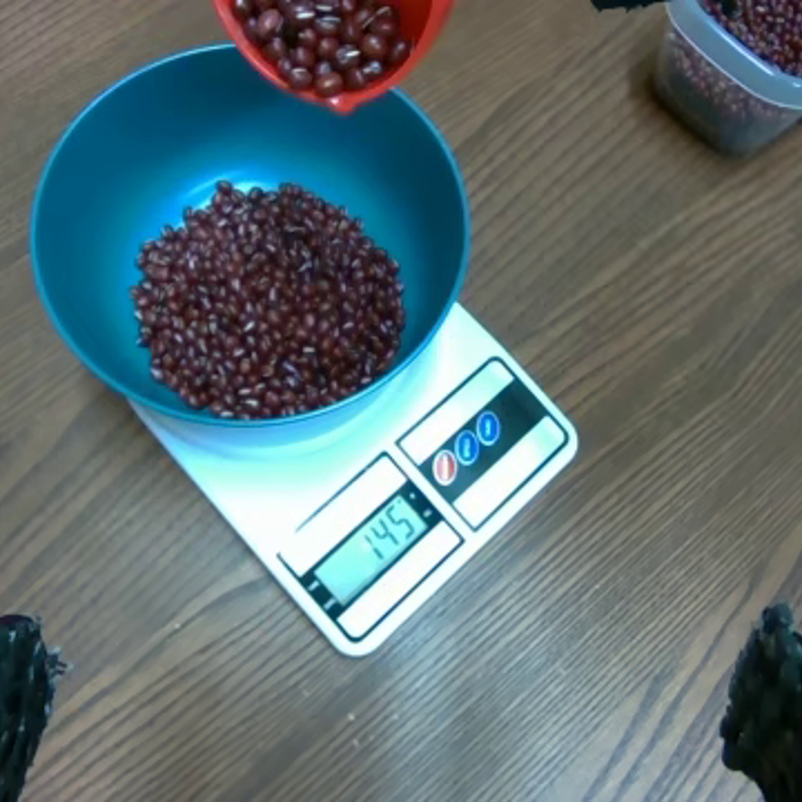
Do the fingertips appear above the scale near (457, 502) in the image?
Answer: no
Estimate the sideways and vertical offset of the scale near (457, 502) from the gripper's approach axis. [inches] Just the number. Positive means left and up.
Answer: (-1.0, -4.6)
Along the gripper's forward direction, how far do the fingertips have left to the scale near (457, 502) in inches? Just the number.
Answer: 8.3
